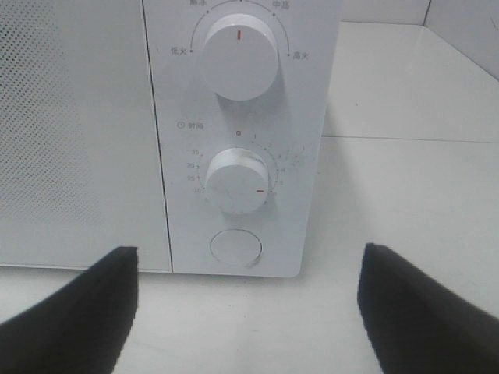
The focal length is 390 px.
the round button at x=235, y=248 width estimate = 3 centimetres.
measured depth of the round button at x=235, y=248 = 27 centimetres.
